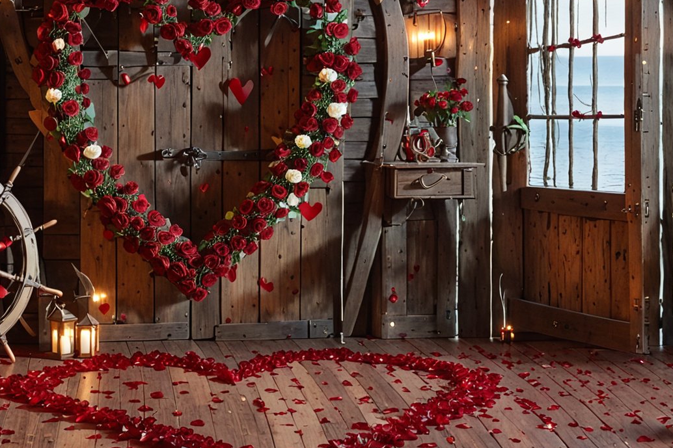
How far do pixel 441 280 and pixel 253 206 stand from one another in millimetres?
1178

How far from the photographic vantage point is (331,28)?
18.0ft

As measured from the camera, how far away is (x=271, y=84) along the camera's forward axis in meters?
5.68

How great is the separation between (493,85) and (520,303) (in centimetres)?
124

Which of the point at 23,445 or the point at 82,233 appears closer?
the point at 23,445

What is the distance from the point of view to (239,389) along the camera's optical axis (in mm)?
4776

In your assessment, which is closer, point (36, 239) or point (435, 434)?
point (435, 434)

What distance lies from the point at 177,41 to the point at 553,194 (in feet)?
7.21

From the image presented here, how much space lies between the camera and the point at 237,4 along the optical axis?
5.36 m

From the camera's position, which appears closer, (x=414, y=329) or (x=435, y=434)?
(x=435, y=434)

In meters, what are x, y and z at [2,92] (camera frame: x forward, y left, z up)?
(5.49, 1.75, 0.69)

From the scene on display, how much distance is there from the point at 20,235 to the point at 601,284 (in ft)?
9.91

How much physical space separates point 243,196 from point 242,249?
0.32m

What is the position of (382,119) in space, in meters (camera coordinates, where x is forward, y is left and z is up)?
(5.69, -0.25, 0.56)

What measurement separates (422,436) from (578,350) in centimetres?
182

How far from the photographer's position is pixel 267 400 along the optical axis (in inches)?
180

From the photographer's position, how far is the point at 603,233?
5.67 m

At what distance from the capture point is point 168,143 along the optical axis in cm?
559

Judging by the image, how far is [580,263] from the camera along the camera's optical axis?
228 inches

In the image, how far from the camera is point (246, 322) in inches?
227

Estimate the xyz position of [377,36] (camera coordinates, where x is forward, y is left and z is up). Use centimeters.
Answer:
(571, -22, 102)
